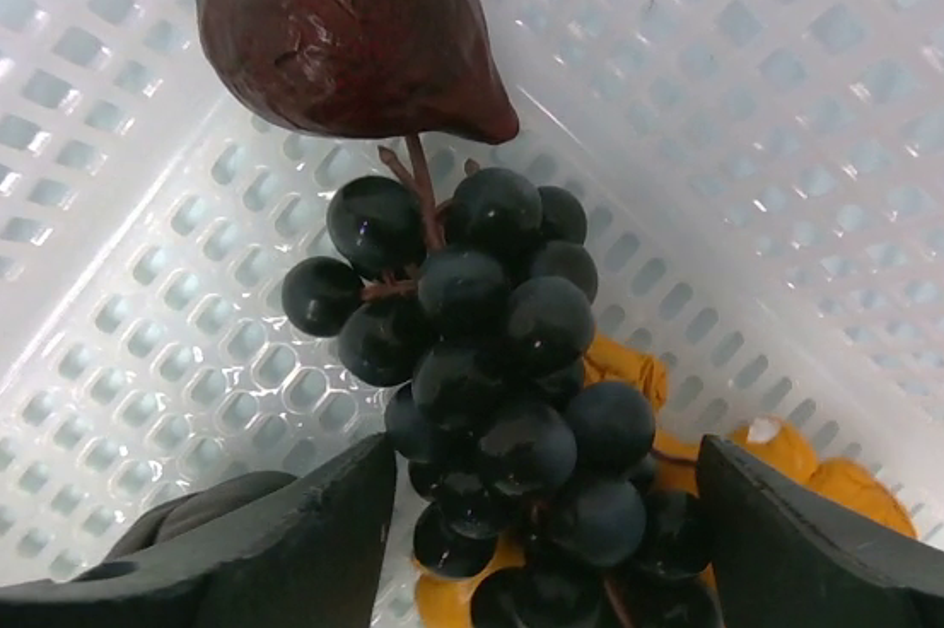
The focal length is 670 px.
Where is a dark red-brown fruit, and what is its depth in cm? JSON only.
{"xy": [349, 38], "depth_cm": 11.3}
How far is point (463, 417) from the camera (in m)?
0.120
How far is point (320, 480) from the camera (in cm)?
11.4
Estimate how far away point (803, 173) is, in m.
0.144
